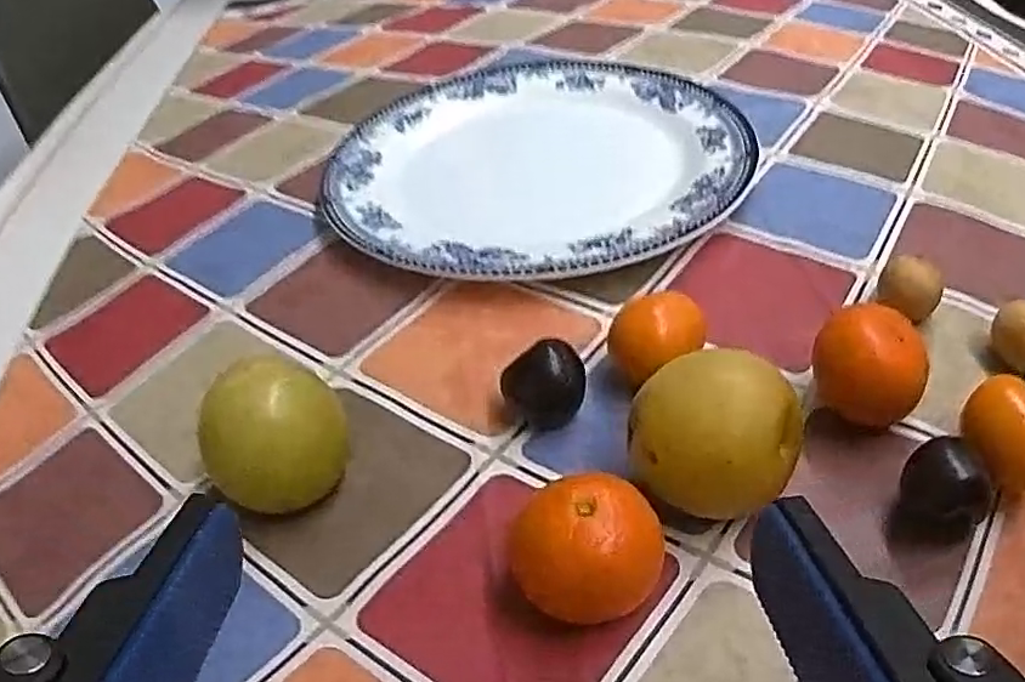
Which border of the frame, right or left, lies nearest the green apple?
left
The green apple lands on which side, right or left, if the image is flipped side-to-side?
right
